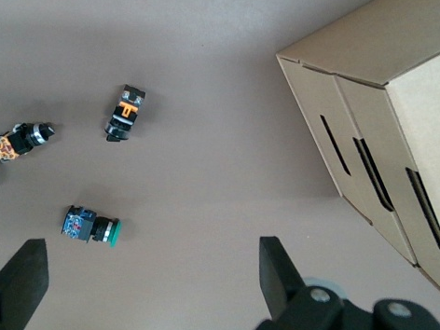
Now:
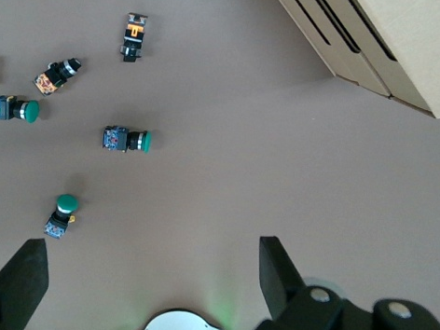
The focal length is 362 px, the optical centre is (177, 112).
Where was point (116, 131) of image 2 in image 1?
[80, 217]
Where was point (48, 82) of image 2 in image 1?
[9, 147]
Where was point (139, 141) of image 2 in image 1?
[106, 232]
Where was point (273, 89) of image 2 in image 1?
[271, 198]
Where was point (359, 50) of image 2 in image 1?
[393, 209]
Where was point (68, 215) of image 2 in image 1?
hidden
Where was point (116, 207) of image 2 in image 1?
[64, 297]
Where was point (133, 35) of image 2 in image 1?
[124, 115]
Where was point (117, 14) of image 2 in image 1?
[110, 83]
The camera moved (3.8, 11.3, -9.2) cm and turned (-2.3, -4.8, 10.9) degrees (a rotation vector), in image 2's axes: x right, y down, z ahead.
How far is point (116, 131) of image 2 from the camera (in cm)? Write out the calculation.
Same point in image 1: (80, 217)
Lens distortion: small
Corrected for the turn = (80, 217) rotated by (2.3, 4.8, -10.9) degrees = (132, 213)
Disparity in y = 213 − 131 = 82 px
Pixels from centre = 213 − 112 = 101 px
Depth = (focal length × move down − pixels from centre × move ahead) ÷ disparity = (362 × 11.3 − 101 × (-9.2)) ÷ 82 = (4090.6 − (-929.2)) ÷ 82 = 5019.8 ÷ 82 = 61.2 cm
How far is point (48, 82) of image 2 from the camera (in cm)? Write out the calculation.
Same point in image 1: (9, 147)
Lens distortion: small
Corrected for the turn = (9, 147) rotated by (2.3, 4.8, -10.9) degrees = (53, 159)
Disparity in y = 159 − 82 = 77 px
Pixels from centre = 159 − 112 = 47 px
Depth = (focal length × move down − pixels from centre × move ahead) ÷ disparity = (362 × 11.3 − 47 × (-9.2)) ÷ 77 = (4090.6 − (-432.4)) ÷ 77 = 4523 ÷ 77 = 58.7 cm
